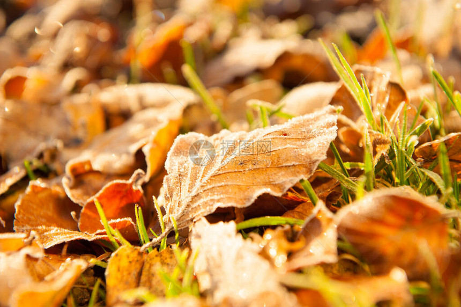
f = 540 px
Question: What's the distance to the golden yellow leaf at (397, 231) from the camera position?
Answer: 17.1 cm

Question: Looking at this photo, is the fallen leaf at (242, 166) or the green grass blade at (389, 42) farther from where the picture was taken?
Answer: The green grass blade

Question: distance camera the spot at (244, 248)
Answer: 17.5 cm

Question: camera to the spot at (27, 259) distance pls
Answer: 18.7 cm

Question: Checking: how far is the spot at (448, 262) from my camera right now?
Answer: 17.1 cm

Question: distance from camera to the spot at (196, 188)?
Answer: 20.3 cm

